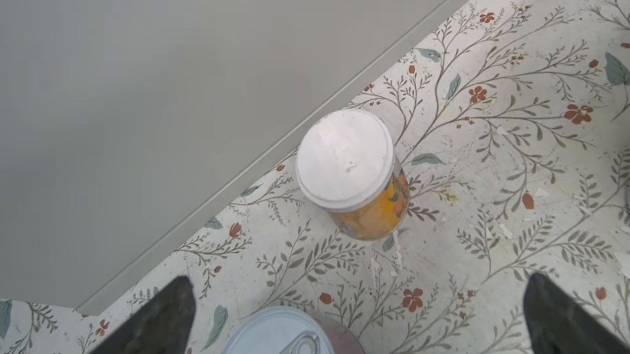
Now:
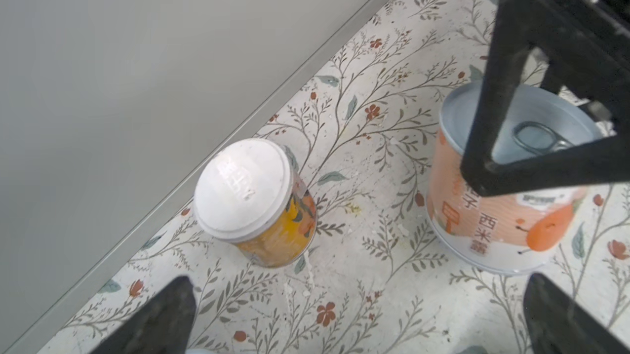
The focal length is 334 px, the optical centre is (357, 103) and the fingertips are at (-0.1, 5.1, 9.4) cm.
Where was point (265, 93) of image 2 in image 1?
[364, 62]
